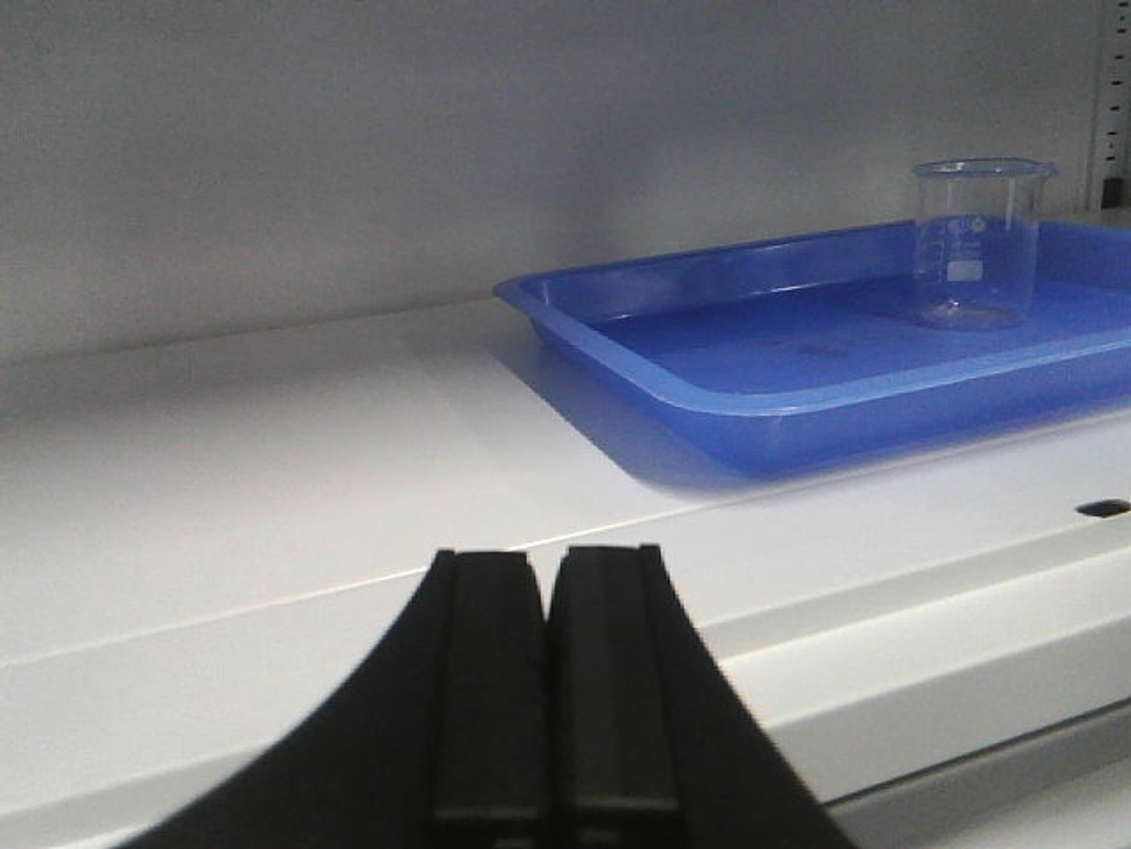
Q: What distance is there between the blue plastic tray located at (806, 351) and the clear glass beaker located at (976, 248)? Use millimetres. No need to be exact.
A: roughly 93 mm
